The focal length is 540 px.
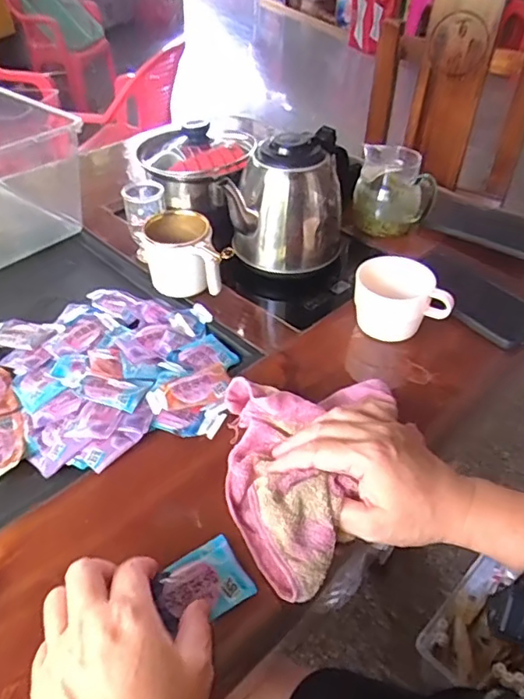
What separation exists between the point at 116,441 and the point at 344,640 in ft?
2.539

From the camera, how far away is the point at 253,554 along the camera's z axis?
15.45 inches

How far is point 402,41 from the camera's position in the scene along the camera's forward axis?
154.0cm

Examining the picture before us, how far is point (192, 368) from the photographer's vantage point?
0.536 m

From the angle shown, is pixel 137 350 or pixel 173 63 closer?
pixel 137 350

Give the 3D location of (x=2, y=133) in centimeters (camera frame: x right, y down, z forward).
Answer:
(-80.6, -67.0, 169.3)

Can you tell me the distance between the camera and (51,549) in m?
0.399

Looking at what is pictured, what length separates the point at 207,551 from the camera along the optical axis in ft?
1.279

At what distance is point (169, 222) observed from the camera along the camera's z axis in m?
0.625

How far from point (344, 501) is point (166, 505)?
0.448 ft

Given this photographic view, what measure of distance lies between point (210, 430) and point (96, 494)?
0.109m

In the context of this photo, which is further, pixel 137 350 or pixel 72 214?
pixel 72 214

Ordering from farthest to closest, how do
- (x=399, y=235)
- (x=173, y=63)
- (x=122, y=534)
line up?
(x=173, y=63) > (x=399, y=235) > (x=122, y=534)

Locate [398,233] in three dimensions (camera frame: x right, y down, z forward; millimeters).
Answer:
(186, -159, 746)

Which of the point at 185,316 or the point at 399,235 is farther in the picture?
the point at 399,235

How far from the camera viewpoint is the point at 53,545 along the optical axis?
401 mm

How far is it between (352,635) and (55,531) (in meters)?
0.798

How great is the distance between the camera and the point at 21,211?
78.9 centimetres

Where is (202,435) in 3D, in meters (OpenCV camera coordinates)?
(-0.052, 0.076, 0.477)

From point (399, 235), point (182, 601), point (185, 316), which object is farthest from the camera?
point (399, 235)

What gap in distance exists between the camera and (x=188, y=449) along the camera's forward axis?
1.520 feet

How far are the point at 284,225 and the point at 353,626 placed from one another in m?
0.781

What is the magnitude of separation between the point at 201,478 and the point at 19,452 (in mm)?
168
